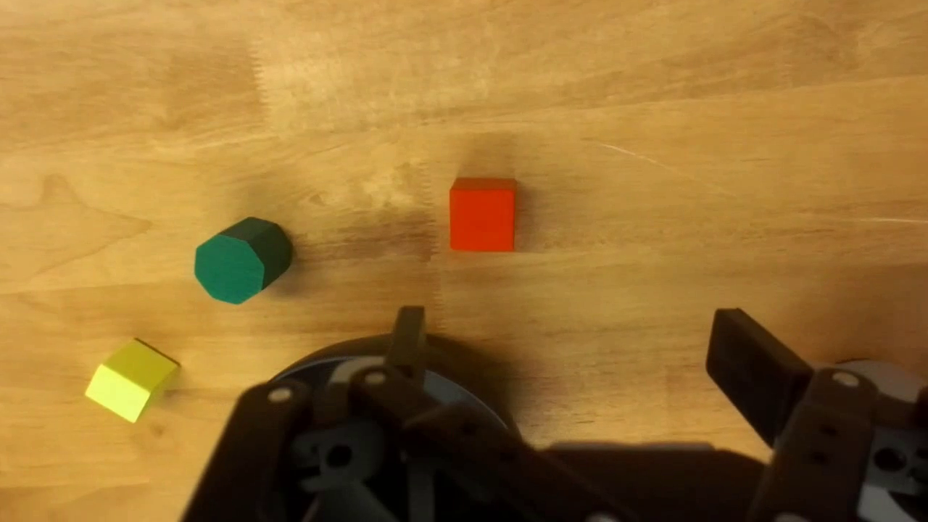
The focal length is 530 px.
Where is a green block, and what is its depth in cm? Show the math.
Location: (246, 254)
Opposite edges: (201, 285), (285, 234)
Size in the image = √((285 - 201)² + (285 - 234)²) = 98 px
True size ≈ 5.1 cm
Depth = focal length × true size / size in the image = 530 × 5.1 / 98 = 27.6 cm
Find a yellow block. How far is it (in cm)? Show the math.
Location: (130, 379)
Opposite edges: (104, 362), (156, 394)
Size in the image = √((156 - 104)² + (394 - 362)²) = 61 px
True size ≈ 3.6 cm
Depth = focal length × true size / size in the image = 530 × 3.6 / 61 = 31.3 cm
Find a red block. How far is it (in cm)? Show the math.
Location: (481, 194)
Opposite edges: (481, 250), (483, 178)
Size in the image = √((483 - 481)² + (250 - 178)²) = 72 px
True size ≈ 3.7 cm
Depth = focal length × true size / size in the image = 530 × 3.7 / 72 = 27.2 cm
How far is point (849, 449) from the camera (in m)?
0.087
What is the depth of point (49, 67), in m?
0.288
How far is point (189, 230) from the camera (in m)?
0.314
